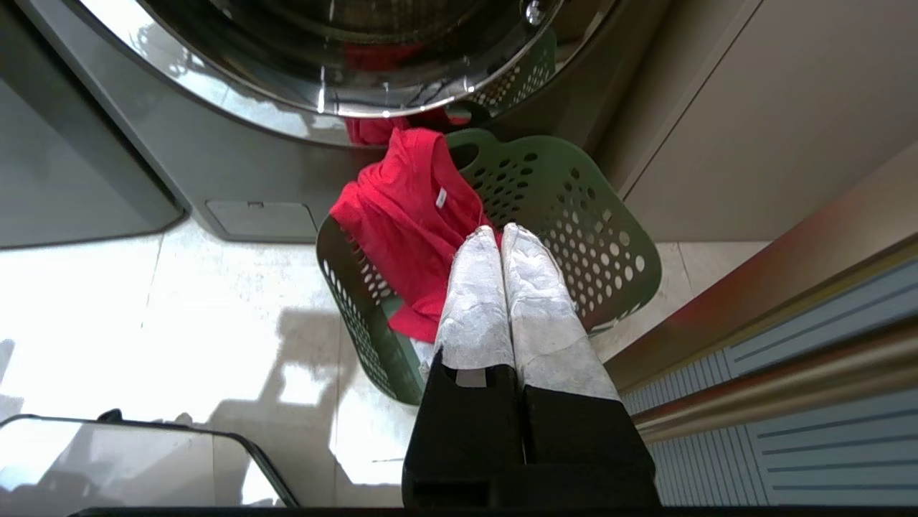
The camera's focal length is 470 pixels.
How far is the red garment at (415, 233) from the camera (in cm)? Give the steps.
True span ≈ 17.7 cm
Opposite edges: (369, 259), (479, 200)
Span in pixels = √((479 - 369)² + (259 - 200)²) = 125 px
Depth = focal length · true span / span in pixels = 470 · 17.7 / 125 = 66.6 cm
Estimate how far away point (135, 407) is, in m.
0.740
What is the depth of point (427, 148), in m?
0.555
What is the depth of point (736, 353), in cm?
37.3
